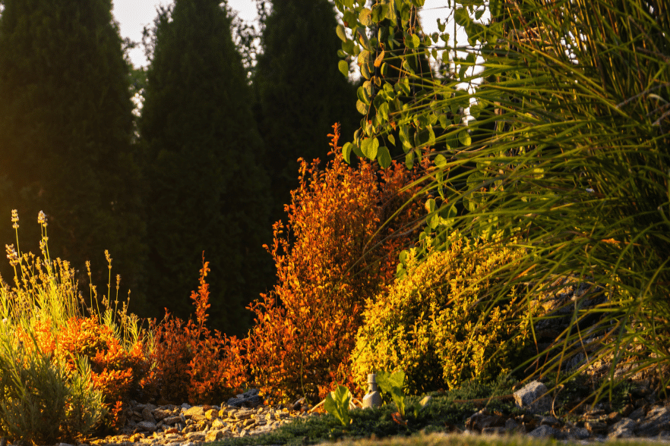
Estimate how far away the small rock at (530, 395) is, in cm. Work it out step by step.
Edge pixels: (513, 397), (552, 397)
Real size ≈ 20.7 cm
Apparent size = 552 - 513 = 39 px
Focal length ≈ 840 px
Depth = focal length · real size / apparent size = 840 · 20.7 / 39 = 445.8 cm
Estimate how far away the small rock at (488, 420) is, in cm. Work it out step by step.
Edge pixels: (465, 426), (505, 417)
Real size ≈ 21.0 cm
Apparent size = √((505 - 465)² + (426 - 417)²) = 41 px
Depth = focal length · real size / apparent size = 840 · 21.0 / 41 = 430.2 cm
